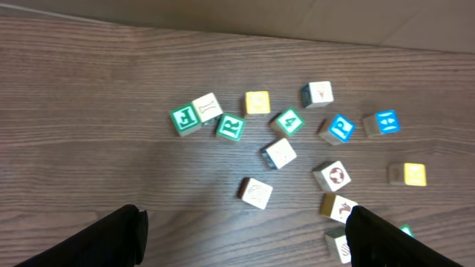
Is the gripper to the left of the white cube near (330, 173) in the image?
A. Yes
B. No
A
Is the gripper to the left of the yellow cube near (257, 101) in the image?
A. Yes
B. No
A
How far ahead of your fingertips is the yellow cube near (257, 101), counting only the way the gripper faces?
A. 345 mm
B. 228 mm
B
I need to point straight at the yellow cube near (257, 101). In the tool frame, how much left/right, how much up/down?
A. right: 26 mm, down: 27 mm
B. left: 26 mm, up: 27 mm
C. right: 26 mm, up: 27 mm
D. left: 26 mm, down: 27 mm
A
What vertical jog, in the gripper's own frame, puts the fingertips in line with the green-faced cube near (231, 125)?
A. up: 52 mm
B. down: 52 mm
B
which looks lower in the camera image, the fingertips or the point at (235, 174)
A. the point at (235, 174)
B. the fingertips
B
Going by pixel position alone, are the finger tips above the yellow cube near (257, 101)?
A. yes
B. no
B
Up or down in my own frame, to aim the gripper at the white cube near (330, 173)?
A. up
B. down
B
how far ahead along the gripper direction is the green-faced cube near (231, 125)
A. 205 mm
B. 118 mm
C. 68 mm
A
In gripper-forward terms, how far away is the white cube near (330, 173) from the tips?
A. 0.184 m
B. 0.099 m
A
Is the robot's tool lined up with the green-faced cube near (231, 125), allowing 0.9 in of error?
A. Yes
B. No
B
